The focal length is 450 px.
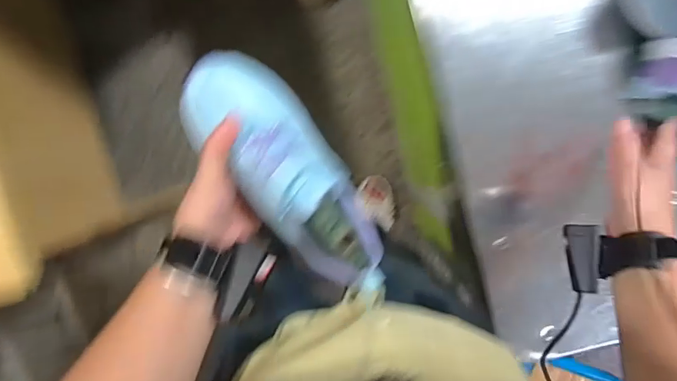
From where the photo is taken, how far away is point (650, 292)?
41.9 centimetres

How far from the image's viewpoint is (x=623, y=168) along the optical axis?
18.20 inches

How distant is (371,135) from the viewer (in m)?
1.348

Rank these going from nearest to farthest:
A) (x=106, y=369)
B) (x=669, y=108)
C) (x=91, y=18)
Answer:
(x=106, y=369) → (x=669, y=108) → (x=91, y=18)

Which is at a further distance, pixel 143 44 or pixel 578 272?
pixel 143 44

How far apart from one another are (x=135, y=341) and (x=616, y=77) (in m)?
0.636

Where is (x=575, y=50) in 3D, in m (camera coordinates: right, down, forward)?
(0.323, -0.192, 0.612)

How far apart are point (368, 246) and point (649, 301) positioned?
0.270m

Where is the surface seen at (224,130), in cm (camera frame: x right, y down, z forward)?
(-9.7, -5.1, 37.8)

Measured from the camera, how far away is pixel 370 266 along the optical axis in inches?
16.04

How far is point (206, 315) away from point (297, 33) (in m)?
1.054

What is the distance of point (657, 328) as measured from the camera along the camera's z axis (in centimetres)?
41.4

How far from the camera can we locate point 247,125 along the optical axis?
15.29 inches

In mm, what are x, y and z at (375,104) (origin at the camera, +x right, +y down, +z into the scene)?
(109, -251, 1310)

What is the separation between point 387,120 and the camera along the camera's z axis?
131.1 centimetres

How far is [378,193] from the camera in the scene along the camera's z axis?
4.283 feet

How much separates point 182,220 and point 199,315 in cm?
8.4

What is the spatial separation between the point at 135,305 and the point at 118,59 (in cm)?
109.0

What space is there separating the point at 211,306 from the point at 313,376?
0.152m

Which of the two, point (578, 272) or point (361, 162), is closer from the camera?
point (578, 272)

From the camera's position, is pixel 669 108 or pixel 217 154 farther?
pixel 669 108

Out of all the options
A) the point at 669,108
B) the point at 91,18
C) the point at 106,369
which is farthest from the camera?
the point at 91,18

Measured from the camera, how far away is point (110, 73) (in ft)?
4.100
